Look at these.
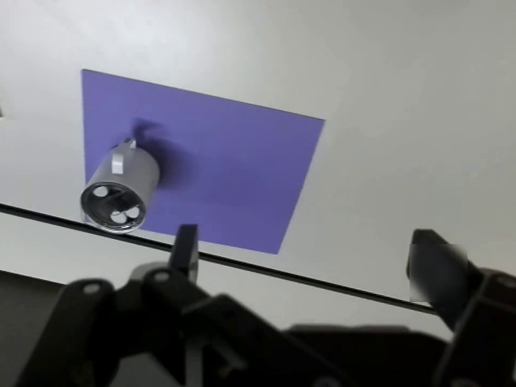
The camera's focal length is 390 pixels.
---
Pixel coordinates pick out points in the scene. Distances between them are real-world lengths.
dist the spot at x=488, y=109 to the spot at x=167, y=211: 18.7 in
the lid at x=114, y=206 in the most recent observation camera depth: 20.0 in
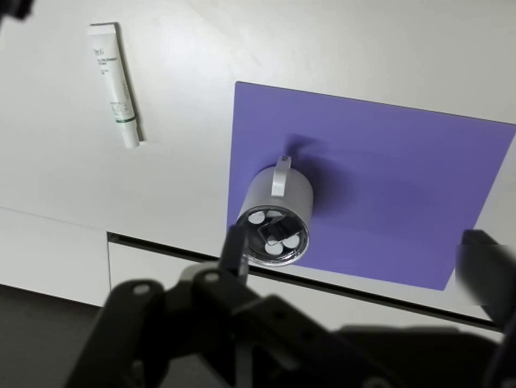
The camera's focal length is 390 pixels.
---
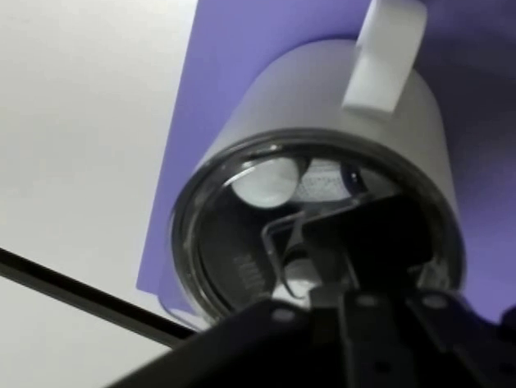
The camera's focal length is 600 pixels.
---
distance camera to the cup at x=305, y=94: 7.1 in
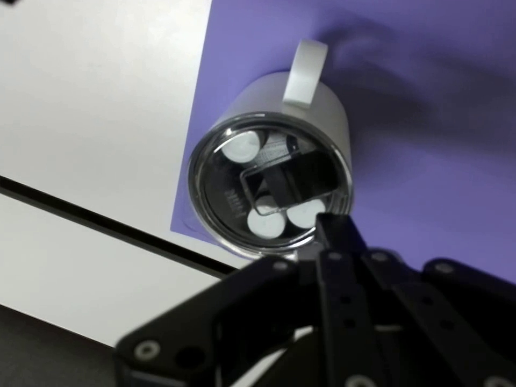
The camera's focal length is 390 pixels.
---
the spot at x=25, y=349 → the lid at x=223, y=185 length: 14.3 in
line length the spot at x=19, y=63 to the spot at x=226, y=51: 6.3 in
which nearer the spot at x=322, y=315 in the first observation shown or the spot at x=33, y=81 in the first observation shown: the spot at x=33, y=81 in the first observation shown
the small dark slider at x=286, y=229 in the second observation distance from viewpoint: 17.3 in
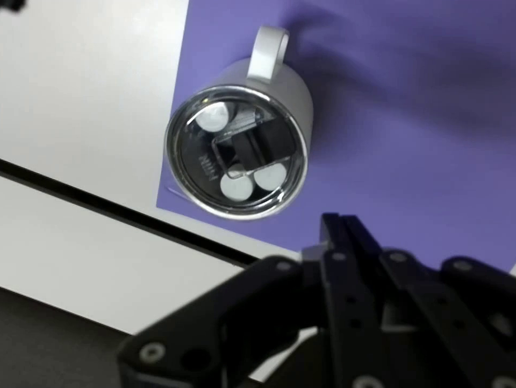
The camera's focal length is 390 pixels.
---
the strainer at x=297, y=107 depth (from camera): 9.5 in
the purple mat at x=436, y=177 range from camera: 12.7 in
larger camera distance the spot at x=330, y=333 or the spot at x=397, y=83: the spot at x=397, y=83
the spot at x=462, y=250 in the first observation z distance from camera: 26.8 in
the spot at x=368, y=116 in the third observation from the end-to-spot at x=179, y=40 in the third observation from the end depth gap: 3.5 in
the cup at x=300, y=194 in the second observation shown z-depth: 18.1 in
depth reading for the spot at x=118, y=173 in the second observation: 21.8 in
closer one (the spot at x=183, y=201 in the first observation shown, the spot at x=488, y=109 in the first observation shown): the spot at x=488, y=109 in the first observation shown
